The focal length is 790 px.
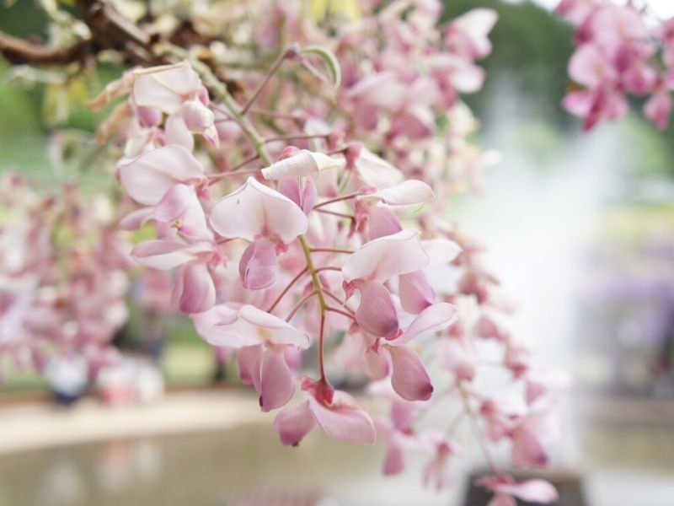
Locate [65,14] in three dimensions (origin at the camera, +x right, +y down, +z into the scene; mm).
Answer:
(-106, -93, 308)

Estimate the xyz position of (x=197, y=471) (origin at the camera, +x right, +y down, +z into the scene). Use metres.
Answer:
(-0.46, 0.71, 2.58)

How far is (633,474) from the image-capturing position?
2.46 m

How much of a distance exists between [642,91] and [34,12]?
274 centimetres

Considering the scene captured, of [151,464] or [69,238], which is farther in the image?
[151,464]

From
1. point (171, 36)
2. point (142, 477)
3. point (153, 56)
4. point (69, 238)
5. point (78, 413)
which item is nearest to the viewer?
point (153, 56)

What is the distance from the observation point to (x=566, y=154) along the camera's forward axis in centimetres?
420

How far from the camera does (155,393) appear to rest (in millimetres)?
3158

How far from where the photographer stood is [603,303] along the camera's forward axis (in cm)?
389

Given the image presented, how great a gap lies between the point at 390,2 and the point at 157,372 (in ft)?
10.0

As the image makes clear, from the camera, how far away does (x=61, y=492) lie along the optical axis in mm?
2223

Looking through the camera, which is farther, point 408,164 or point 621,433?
point 621,433

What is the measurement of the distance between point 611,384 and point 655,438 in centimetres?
69

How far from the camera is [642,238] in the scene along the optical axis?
3992 mm

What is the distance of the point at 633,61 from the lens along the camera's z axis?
0.27m

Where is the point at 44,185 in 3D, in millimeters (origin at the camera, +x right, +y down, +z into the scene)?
(-151, -35, 408)

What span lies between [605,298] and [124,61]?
12.8 ft

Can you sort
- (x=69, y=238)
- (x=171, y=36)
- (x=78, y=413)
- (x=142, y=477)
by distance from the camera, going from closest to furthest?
(x=171, y=36), (x=69, y=238), (x=142, y=477), (x=78, y=413)

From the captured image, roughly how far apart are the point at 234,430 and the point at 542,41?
2.20 metres

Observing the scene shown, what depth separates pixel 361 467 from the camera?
8.64ft

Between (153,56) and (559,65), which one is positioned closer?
(153,56)

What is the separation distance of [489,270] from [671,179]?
4.15 metres

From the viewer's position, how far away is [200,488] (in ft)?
7.89
